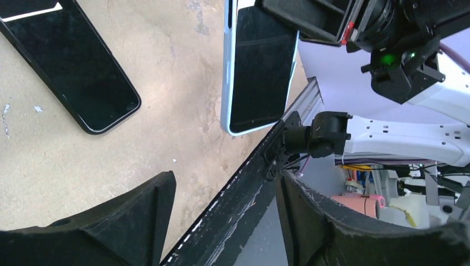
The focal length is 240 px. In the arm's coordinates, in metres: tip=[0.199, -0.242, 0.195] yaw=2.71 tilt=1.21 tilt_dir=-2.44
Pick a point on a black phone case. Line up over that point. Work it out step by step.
Black phone case: pixel (28, 57)
Going straight down, the gripper lands at: (107, 176)
Offset right in the picture ≈ -0.084 m
Offset up in the picture ≈ 0.107 m
Picture right, in the arm's axes = (cos(yaw), sin(yaw)) = (cos(2.71), sin(2.71)) = (-0.908, 0.418)
Picture up, in the arm's axes = (-sin(yaw), cos(yaw)) = (-0.418, -0.908)
Move = offset right × picture right + offset up × picture up = -0.084 × (-0.908, 0.418) + 0.107 × (-0.418, -0.908) = (0.032, -0.132) m
New position = tip + move = (0.199, -0.242) + (0.032, -0.132) = (0.231, -0.374) m
Length of the move = √(0.032² + (-0.132)²) = 0.136 m
Lined up before the move (within 0.02 m)? 0.136 ≥ 0.02, so no
